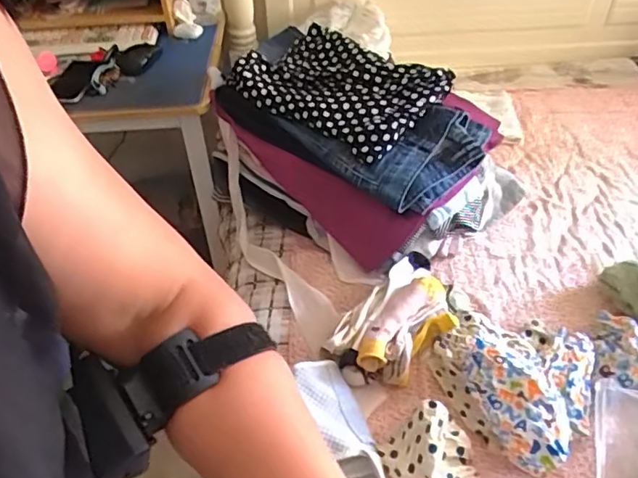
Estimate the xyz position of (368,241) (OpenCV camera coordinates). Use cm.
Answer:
(8.3, 0.3, 95.0)

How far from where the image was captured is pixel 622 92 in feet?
4.533

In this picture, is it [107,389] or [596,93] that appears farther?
[596,93]

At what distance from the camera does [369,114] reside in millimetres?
931

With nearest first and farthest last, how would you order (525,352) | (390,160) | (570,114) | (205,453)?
(205,453) → (525,352) → (390,160) → (570,114)

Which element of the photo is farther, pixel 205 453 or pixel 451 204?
pixel 451 204

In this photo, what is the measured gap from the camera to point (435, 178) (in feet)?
2.949

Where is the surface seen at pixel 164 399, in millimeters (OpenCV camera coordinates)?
(-88, 91, 314)

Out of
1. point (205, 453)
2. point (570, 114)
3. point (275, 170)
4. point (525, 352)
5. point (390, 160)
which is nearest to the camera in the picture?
point (205, 453)

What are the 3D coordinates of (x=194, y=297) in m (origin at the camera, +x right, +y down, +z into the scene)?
(-0.073, 0.034, 0.325)

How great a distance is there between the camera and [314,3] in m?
1.335

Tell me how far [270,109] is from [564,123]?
2.347ft

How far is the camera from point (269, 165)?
3.314 feet

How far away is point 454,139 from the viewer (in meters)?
0.923

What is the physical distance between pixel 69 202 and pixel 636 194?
1142 millimetres

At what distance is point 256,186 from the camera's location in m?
1.073

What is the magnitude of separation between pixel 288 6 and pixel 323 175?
1.915 feet

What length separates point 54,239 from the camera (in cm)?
26.4

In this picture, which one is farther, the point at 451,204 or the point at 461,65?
the point at 461,65

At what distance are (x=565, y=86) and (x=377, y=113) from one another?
0.693 m

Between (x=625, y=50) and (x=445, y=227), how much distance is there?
0.898 metres

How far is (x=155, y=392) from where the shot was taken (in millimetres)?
316

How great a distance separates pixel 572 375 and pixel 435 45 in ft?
2.996
